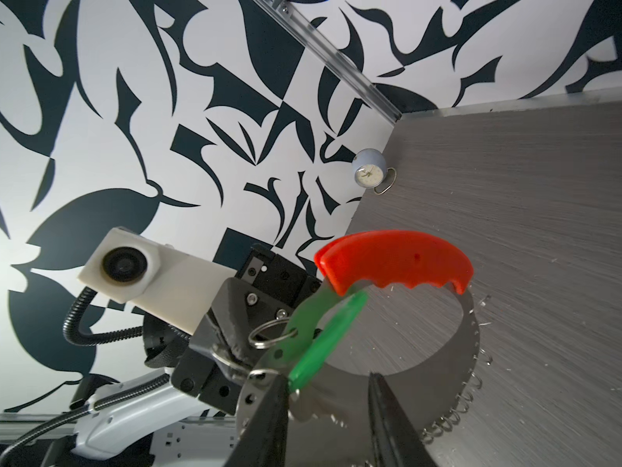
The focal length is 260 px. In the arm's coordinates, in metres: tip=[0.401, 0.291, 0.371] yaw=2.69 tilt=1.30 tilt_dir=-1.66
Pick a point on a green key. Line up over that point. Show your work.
Green key: at (327, 336)
Going straight down, the gripper lands at: (593, 426)
Gap right in the image ~ -0.005 m
Gap up in the image ~ 0.019 m
Image right, in the arm's axes = (cos(yaw), sin(yaw)) = (cos(2.69), sin(2.69)) = (-0.900, 0.436)
Image up, in the arm's axes = (-sin(yaw), cos(yaw)) = (-0.436, -0.900)
Move = gap right * image right + gap up * image up = -0.005 * (-0.900, 0.436) + 0.019 * (-0.436, -0.900) = (-0.004, -0.019) m
Goal = tip + move = (0.401, 0.291) + (-0.004, -0.019) = (0.397, 0.272) m
Length of the move = sqrt((-0.004)**2 + (-0.019)**2) = 0.019 m
Already lined up (within 0.02 m)? 0.019 < 0.02, so yes
